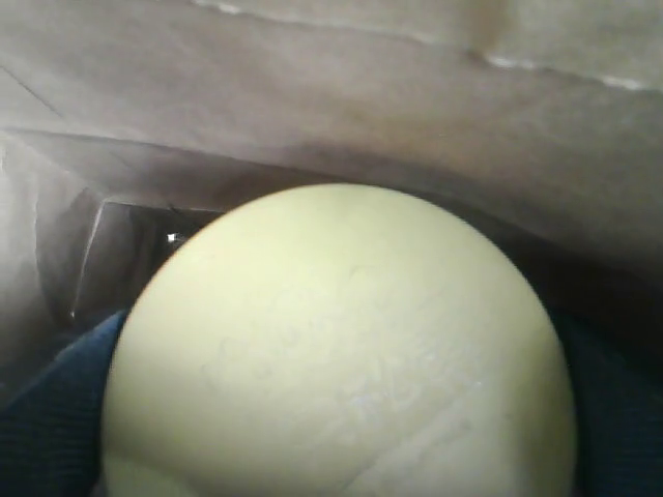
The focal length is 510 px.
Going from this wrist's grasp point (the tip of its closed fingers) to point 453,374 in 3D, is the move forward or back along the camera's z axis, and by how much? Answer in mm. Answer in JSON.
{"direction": "back", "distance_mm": 44}

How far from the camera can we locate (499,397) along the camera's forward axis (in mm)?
75

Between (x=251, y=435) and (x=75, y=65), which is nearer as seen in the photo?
(x=251, y=435)

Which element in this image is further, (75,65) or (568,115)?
(75,65)

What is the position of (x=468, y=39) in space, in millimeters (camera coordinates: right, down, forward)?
(19, -26, 71)

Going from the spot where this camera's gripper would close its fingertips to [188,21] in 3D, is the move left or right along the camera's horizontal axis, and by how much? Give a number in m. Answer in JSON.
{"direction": "left", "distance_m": 0.025}

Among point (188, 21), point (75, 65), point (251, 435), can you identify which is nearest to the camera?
point (251, 435)

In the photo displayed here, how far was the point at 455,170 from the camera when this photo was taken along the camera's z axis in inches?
4.22

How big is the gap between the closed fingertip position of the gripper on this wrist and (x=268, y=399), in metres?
0.05

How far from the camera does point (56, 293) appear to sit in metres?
0.19

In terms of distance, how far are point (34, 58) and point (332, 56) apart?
0.226 feet

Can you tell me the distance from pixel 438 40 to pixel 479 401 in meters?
0.05

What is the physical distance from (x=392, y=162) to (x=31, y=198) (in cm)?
12.1

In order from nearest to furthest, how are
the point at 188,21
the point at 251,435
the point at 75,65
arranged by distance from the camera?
1. the point at 251,435
2. the point at 188,21
3. the point at 75,65

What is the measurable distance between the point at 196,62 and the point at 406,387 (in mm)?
69

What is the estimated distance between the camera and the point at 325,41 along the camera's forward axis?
0.263 feet

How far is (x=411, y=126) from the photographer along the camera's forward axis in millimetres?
96

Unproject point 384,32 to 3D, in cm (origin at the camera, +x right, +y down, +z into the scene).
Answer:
(0.8, -2.9, 7.5)

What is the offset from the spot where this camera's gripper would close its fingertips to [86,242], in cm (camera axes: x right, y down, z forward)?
(-9.4, -2.8, 7.6)

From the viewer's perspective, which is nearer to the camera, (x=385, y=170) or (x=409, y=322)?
(x=409, y=322)

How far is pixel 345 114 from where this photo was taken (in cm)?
9.9

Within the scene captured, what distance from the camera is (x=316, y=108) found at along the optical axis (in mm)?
100

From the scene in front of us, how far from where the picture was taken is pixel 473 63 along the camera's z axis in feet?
0.25

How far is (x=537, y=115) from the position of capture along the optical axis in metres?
0.08

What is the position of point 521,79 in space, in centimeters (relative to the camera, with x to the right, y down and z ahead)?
(2.8, -2.2, 7.6)

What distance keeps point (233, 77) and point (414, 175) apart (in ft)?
0.15
